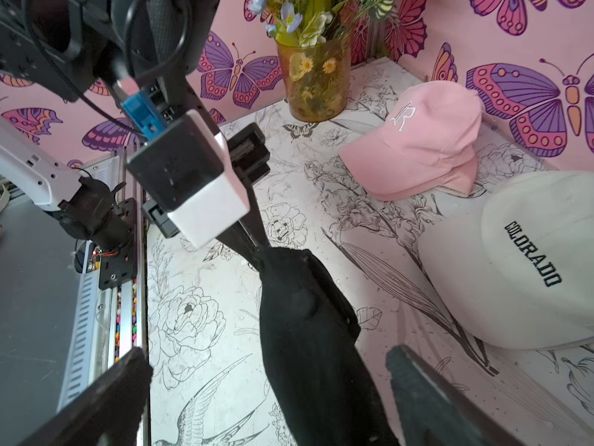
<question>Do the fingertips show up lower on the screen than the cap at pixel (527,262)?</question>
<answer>yes</answer>
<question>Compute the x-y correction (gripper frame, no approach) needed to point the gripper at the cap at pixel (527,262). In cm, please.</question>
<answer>right 30.0 cm / down 8.4 cm</answer>
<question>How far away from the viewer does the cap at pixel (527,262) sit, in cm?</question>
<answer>around 29.0 cm</answer>
